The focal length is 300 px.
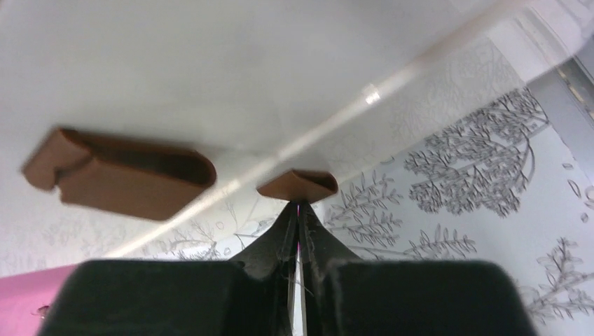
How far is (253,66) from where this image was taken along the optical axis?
65mm

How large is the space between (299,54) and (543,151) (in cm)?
12.1

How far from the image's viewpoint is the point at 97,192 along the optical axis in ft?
0.224

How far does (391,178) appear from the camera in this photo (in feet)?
0.528

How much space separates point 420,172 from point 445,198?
1.7cm

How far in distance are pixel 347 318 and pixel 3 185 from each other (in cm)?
8.7

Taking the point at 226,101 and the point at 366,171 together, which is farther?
the point at 366,171

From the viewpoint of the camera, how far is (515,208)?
131mm

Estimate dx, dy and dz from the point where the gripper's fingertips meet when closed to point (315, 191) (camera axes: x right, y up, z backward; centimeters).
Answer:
(0.8, 0.9, 1.0)

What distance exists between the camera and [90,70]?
51mm

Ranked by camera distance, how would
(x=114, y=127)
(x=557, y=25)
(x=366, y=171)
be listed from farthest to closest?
(x=366, y=171)
(x=557, y=25)
(x=114, y=127)

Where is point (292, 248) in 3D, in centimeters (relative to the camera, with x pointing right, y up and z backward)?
(-0.2, -2.2, -8.8)

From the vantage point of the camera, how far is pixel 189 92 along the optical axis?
0.064m

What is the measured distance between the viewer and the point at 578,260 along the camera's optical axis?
0.120 metres

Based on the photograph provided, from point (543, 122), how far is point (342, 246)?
108 millimetres

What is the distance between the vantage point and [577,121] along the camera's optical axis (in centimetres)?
12.2

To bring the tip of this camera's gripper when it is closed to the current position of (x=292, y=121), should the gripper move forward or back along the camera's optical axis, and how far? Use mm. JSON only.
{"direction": "back", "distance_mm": 59}

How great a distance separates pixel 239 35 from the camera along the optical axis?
57 millimetres

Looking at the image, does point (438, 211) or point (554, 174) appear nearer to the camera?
point (554, 174)

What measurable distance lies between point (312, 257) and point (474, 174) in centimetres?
10.1

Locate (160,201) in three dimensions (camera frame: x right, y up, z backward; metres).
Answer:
(-0.036, -0.008, -0.078)

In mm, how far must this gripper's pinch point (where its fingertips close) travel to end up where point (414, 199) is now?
59

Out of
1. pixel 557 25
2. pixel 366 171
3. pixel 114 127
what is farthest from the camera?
pixel 366 171

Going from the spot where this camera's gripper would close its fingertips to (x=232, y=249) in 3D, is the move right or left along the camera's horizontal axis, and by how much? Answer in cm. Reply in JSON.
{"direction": "left", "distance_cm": 4.8}

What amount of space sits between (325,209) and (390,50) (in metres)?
0.118

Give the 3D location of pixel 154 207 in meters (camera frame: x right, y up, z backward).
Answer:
(-0.038, -0.010, -0.080)

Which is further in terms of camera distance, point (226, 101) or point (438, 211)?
point (438, 211)
